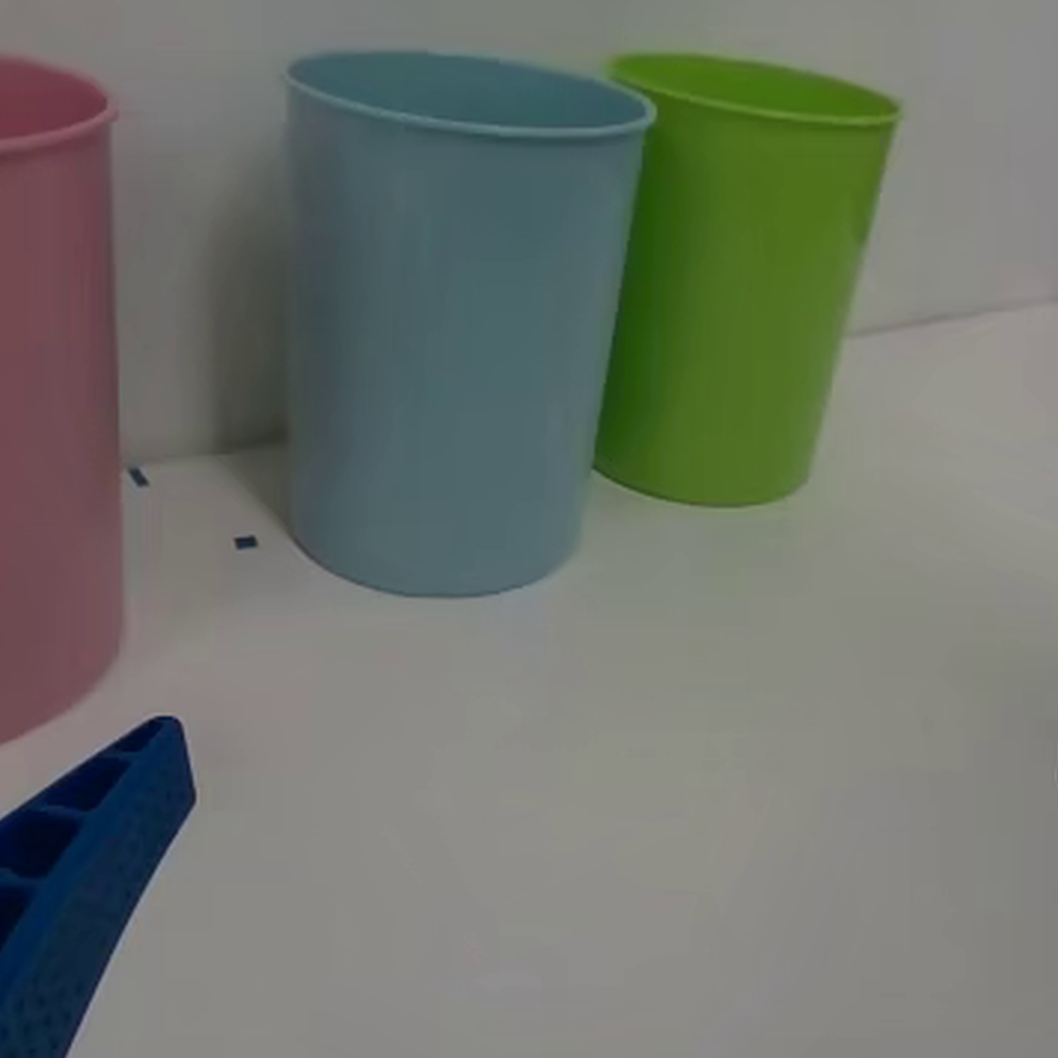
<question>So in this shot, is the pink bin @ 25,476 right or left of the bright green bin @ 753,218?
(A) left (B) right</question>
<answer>A</answer>
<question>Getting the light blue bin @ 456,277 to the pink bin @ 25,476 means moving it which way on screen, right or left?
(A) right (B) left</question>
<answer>B</answer>
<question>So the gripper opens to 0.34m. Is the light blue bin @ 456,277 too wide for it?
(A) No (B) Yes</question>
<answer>A</answer>
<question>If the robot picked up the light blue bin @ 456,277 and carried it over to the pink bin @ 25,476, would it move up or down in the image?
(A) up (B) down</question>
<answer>B</answer>
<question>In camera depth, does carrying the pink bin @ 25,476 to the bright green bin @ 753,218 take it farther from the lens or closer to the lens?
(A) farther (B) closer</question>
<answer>A</answer>
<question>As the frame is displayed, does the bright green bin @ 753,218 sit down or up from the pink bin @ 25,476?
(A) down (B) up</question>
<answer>B</answer>
